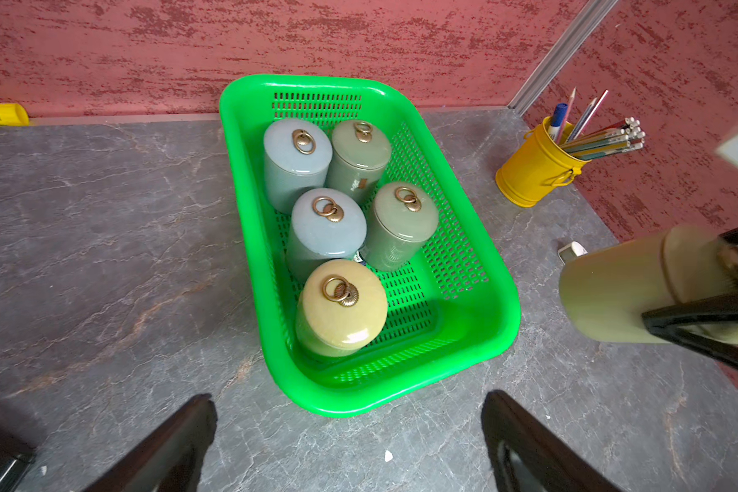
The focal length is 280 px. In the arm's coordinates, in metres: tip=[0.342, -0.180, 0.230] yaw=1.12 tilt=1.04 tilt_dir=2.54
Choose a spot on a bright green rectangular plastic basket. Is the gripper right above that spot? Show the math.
Bright green rectangular plastic basket: pixel (499, 287)
Going straight down, the gripper lands at: (290, 422)
Error right in the image: about 0.204 m
Error up in the image: about 0.118 m
Image right, in the arm's axes = (cos(yaw), sin(yaw)) = (cos(1.12), sin(1.12)) = (0.436, 0.900)
Image up, in the arm's axes = (-sin(yaw), cos(yaw)) = (-0.900, 0.436)
Move = error right * image right + error up * image up = 0.204 * (0.436, 0.900) + 0.118 * (-0.900, 0.436) = (-0.017, 0.235) m
Goal = tip + move = (0.342, -0.180) + (-0.017, 0.235) = (0.325, 0.055) m
Distance to move = sqrt((-0.017)^2 + 0.235^2) = 0.236 m
Lined up (within 0.02 m)? 0.236 >= 0.02, so no
